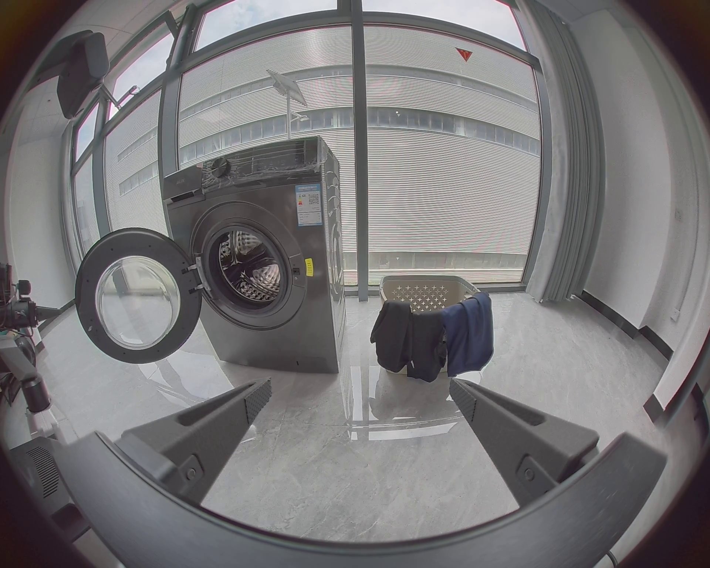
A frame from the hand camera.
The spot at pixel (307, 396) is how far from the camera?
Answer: ~66.3 centimetres
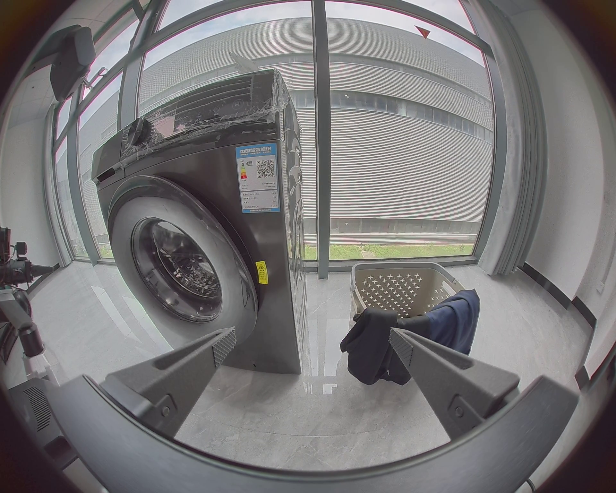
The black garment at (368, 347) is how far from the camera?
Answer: ~36.6 centimetres
